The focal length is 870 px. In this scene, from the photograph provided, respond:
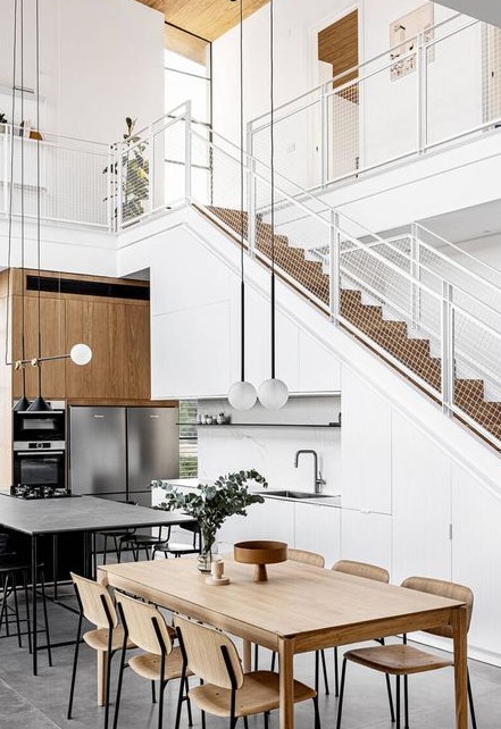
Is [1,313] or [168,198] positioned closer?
[1,313]

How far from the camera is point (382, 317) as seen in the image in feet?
24.8

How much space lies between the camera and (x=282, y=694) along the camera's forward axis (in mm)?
3326

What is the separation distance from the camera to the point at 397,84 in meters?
9.11

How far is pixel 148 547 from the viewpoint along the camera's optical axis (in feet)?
24.7

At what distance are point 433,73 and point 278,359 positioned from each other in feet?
10.3

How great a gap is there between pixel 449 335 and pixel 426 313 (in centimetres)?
154

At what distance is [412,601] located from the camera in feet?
12.8

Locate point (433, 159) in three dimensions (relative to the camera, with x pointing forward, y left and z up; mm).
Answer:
(6927, -1457, 1632)

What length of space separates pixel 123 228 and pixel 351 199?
3461 millimetres

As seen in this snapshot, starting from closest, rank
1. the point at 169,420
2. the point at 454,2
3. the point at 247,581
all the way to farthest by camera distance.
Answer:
the point at 454,2 < the point at 247,581 < the point at 169,420

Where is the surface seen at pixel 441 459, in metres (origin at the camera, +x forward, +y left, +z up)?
(5.93, -1.31, -0.65)

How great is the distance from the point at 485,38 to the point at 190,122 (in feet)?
10.1

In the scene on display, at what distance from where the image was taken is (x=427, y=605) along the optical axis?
378cm

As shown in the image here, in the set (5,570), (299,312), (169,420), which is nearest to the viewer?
(5,570)

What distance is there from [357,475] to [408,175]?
251cm

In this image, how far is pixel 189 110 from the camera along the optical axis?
913cm

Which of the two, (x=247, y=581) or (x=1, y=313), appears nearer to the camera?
(x=247, y=581)

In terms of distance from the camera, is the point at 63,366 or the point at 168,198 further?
the point at 168,198

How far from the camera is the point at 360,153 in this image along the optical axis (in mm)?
9492

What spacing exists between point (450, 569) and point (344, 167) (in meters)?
5.46

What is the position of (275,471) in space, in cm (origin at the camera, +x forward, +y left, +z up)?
(881, -25, -109)

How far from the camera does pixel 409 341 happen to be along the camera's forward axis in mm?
6956
